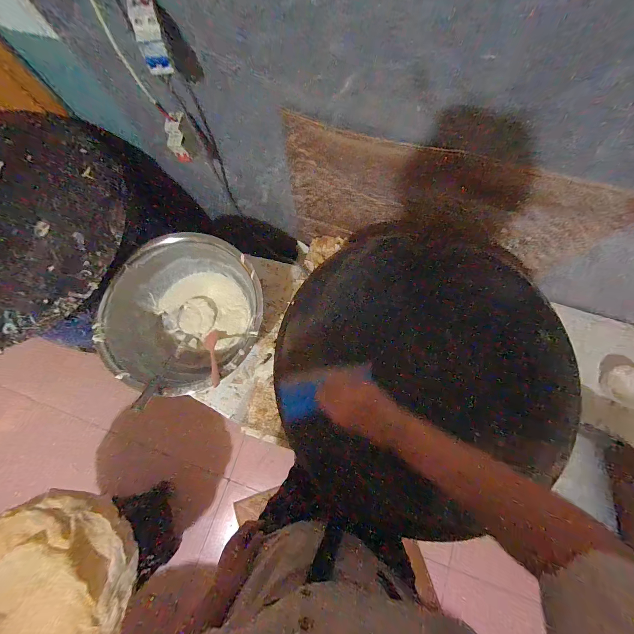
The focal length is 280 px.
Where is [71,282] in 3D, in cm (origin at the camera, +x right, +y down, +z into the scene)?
(-52.1, -7.3, 58.6)

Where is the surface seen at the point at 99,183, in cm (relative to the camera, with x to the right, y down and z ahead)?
(-42.6, -26.1, 54.2)

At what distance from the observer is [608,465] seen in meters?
0.576

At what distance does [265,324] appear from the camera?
2.548ft

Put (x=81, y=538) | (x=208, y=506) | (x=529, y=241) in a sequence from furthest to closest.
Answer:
(x=208, y=506), (x=81, y=538), (x=529, y=241)

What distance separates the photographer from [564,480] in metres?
0.613

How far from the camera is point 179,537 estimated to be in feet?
3.357

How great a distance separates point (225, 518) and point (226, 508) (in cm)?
3.0

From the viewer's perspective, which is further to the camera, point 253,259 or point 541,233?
point 253,259

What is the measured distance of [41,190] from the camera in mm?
460

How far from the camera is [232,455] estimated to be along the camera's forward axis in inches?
45.89

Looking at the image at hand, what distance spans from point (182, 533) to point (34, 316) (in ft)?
3.071

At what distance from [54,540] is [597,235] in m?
1.405

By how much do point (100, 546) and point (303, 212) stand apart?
1.019m

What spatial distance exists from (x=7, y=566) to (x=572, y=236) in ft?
4.758

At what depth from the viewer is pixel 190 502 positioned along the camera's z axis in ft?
3.527

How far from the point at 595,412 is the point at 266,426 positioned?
33.34 inches

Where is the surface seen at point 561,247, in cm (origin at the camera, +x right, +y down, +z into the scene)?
(51.3, -14.6, 58.1)

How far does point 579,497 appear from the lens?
0.585m

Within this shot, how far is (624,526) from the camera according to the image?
541 millimetres

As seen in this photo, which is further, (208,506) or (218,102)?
(208,506)

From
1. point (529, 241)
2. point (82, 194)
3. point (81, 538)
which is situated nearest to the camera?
point (82, 194)

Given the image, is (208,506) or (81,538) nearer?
(81,538)
